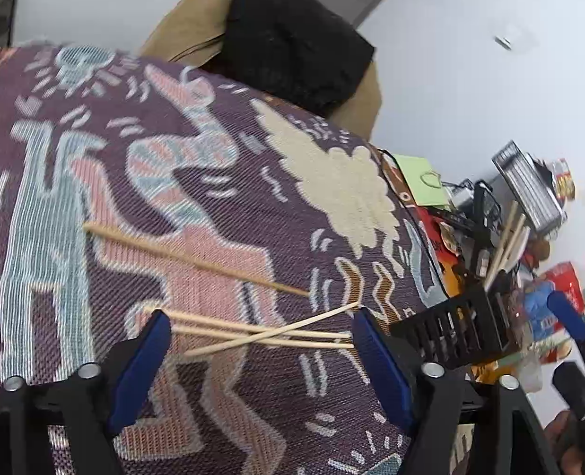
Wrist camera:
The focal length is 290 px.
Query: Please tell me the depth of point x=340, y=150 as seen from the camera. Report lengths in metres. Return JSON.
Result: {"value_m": 0.457}
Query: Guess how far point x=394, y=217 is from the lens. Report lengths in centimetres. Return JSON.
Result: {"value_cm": 45.2}
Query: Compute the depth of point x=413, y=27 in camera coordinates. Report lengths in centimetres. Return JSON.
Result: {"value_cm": 105.2}
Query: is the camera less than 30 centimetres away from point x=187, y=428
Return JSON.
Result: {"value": true}
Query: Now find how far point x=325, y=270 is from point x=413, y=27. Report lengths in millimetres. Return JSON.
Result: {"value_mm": 1419}
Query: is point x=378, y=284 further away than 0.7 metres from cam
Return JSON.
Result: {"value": false}
